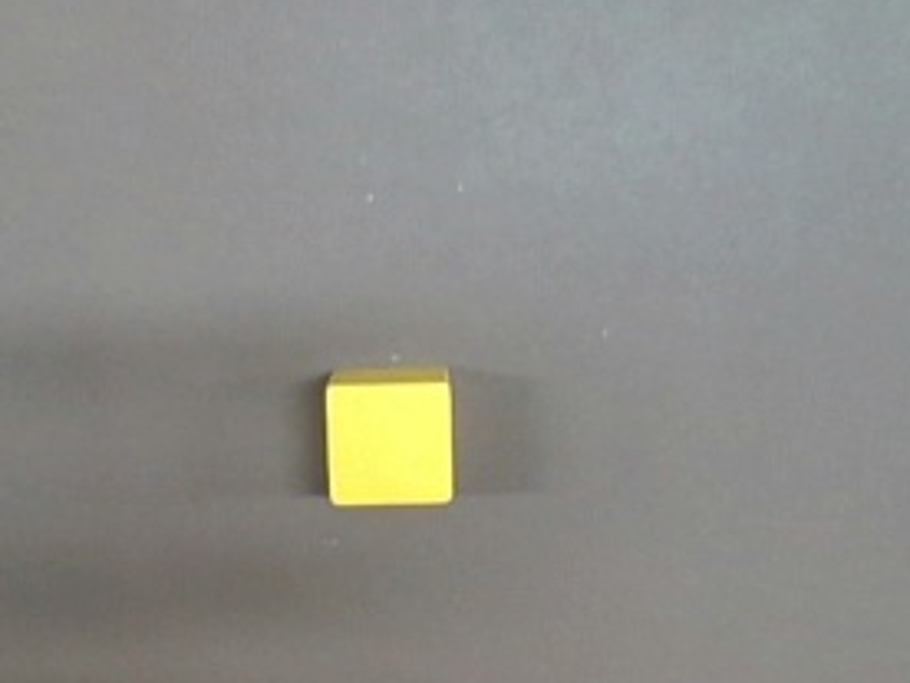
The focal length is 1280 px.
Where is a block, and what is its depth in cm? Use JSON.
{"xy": [390, 417], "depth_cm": 51.5}
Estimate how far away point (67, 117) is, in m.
0.534
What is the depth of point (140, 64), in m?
0.527
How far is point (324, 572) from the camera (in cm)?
57.6
